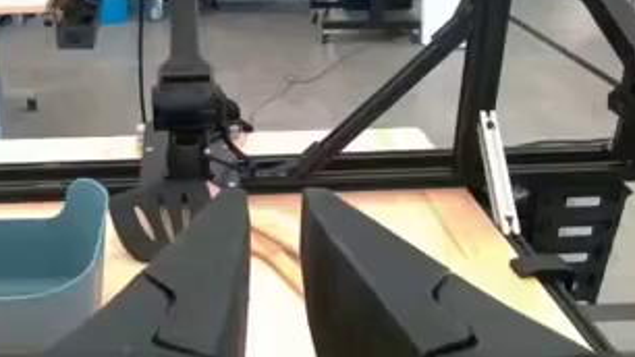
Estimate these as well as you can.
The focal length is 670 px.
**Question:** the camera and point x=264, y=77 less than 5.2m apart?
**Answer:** Yes.

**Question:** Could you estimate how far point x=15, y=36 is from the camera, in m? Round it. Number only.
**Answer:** 3.98

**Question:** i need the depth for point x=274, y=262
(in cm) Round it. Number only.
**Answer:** 74

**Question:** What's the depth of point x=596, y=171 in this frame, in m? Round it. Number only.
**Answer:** 0.94

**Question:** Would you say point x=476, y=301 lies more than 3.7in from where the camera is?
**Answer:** No.

